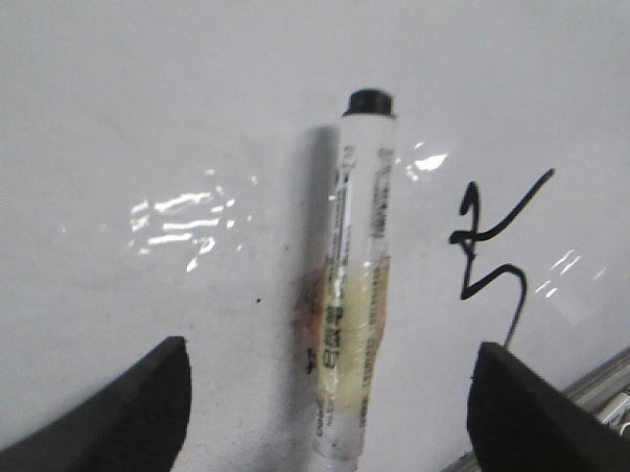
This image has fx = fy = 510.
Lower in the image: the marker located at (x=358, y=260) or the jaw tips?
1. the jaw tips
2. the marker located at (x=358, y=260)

1

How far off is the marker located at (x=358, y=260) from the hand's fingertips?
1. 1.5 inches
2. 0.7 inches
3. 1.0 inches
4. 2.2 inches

1

